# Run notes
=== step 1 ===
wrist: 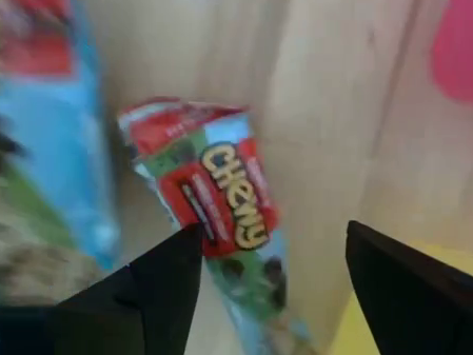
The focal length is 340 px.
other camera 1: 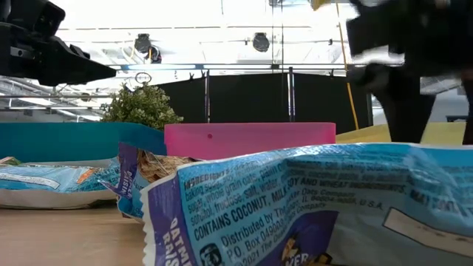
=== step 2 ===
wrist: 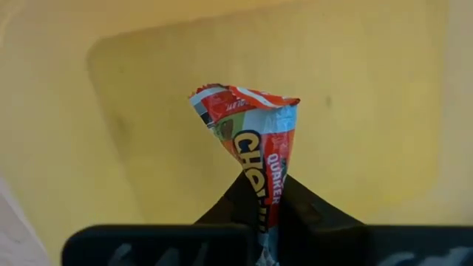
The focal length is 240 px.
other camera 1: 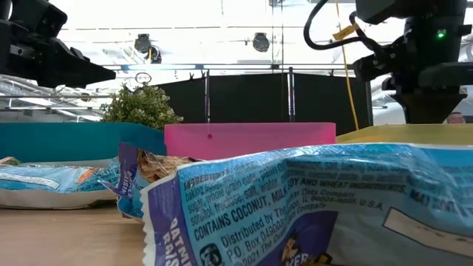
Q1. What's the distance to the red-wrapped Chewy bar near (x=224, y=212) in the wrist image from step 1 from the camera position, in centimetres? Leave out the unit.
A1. 10

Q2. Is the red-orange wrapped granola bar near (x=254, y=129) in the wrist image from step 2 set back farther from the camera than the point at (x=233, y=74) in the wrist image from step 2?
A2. No.

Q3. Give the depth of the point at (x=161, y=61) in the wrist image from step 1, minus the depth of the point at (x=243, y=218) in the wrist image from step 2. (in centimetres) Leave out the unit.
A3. 4

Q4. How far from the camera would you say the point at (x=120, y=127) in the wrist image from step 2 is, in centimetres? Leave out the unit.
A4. 13

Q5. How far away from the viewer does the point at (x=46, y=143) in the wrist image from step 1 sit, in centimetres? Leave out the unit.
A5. 9

